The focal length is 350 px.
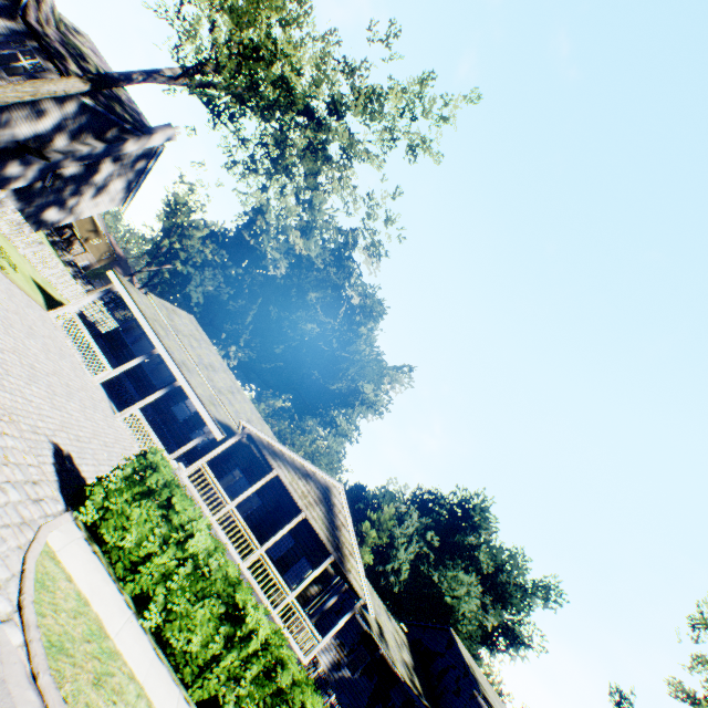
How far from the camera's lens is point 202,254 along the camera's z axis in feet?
147

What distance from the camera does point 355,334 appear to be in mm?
52031

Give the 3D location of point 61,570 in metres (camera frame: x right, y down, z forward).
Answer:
(-4.48, 3.31, 5.42)

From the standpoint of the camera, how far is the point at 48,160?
22141 mm

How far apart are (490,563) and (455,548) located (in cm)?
469

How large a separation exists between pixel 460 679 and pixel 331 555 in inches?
735

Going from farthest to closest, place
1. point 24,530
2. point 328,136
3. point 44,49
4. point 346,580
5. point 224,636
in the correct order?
point 44,49, point 346,580, point 328,136, point 224,636, point 24,530

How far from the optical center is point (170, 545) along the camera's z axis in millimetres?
7227

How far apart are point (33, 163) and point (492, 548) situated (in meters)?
58.9

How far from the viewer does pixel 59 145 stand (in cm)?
2250

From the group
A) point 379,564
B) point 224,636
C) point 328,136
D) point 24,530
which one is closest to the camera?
point 24,530

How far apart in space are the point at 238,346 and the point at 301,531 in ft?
110

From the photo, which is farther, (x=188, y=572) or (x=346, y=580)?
(x=346, y=580)

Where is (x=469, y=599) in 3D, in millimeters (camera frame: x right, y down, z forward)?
(12083, 25611, 37000)

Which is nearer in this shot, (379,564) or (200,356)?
(200,356)

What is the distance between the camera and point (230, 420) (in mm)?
21578

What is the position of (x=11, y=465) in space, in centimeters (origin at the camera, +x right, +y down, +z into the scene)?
(-584, 190, 604)

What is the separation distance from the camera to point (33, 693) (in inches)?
150

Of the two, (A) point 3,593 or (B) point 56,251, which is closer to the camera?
(A) point 3,593

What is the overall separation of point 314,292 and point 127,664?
4600 cm

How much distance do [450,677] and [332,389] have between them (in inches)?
1329

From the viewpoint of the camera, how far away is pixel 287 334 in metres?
51.0

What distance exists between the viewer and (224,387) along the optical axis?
23.6m
